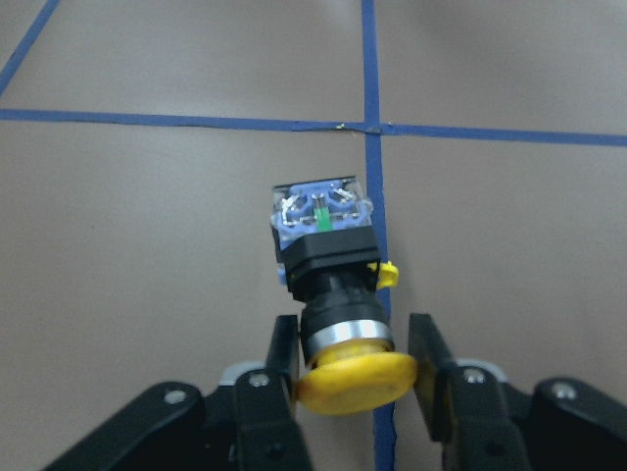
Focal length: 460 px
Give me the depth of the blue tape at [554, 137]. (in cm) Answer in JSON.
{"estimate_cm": 28.4}

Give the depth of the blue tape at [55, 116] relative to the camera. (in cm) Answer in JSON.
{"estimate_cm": 28.1}

